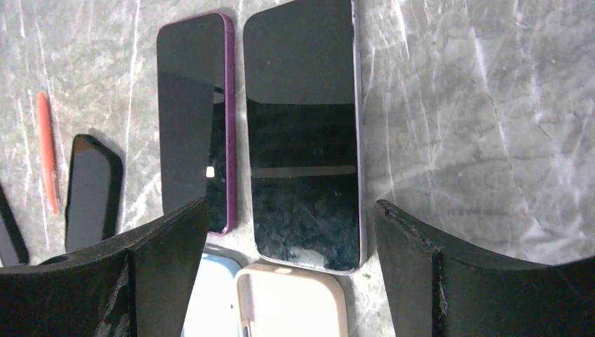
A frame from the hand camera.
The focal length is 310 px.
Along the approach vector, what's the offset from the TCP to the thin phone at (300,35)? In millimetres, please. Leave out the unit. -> 76
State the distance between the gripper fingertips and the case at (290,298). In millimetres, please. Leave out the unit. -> 77
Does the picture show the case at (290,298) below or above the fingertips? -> below
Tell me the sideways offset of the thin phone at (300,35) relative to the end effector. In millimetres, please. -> 4 right
